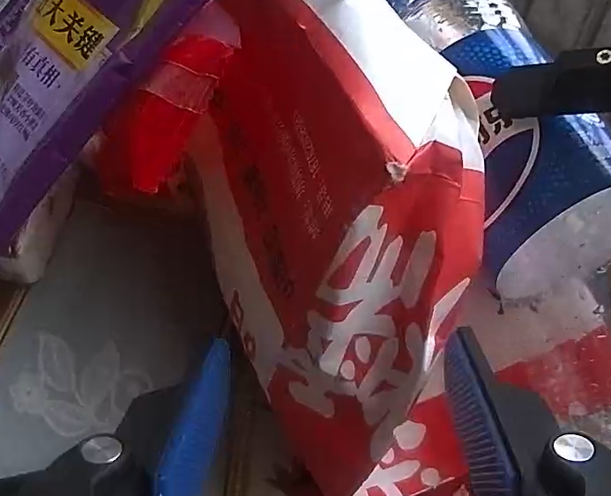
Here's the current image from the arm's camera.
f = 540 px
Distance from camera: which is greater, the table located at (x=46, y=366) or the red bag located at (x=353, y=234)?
It's the table.

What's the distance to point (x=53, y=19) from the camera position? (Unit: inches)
It's 6.2 inches away.

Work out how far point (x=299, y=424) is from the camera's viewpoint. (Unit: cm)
It's about 13.3 centimetres away.

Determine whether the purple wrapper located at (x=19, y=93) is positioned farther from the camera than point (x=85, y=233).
Nope

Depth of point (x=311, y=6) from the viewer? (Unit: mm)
Estimated at 120 millimetres.

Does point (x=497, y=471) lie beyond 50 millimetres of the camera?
Yep

